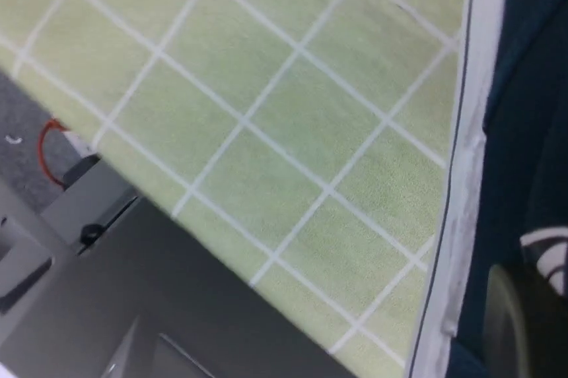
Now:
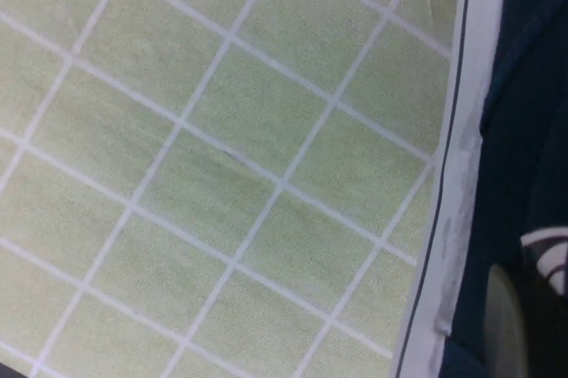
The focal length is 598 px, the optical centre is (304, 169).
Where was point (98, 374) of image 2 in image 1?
[223, 221]
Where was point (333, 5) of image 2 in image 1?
out of view
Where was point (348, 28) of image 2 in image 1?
out of view
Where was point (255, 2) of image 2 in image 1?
out of view
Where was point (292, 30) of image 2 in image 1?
out of view
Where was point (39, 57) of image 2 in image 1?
out of view
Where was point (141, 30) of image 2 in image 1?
out of view
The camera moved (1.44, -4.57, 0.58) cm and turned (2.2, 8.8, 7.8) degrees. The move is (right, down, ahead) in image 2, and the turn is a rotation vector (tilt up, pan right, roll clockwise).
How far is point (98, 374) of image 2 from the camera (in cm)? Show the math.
Same point in image 1: (223, 221)
Lens distortion: small
With the camera's turn undone = (223, 221) rotated by (-2.2, -8.8, -7.8) degrees = (136, 264)
Parallax in y = 264 − 374 = -110 px
Pixels from centre = 264 − 169 = 95 px
Depth = (focal length × move down − pixels from centre × move ahead) / parallax = (598 × (-4.57) − 95 × 0.58) / (-110) = (-2732.86 − 55.1) / (-110) = -2787.96 / (-110) = 25.3 cm
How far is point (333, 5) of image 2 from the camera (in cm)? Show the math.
Same point in image 1: out of view, so can't triangulate
Depth by eye ≈ 23.8 cm
